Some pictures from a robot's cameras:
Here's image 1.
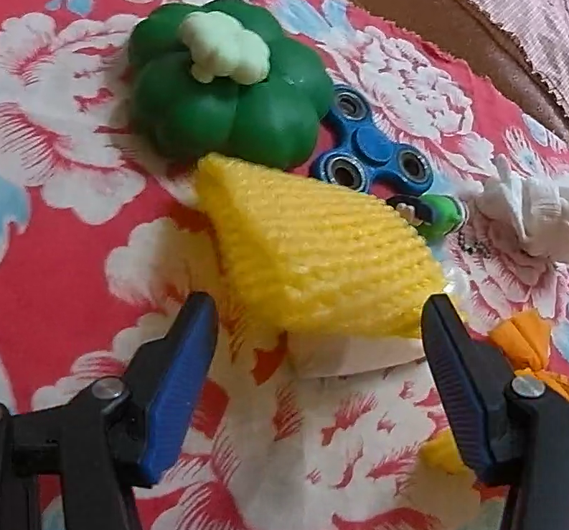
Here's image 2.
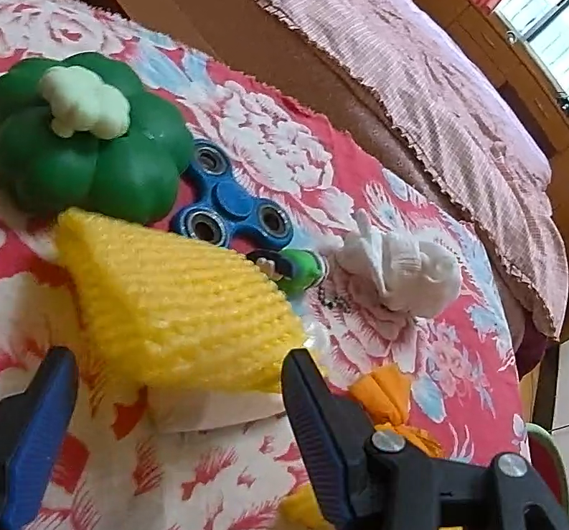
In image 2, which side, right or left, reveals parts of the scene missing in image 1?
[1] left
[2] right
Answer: 2
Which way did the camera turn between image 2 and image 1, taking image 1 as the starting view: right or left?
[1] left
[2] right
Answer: 2
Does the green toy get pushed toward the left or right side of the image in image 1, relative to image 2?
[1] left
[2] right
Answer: 2
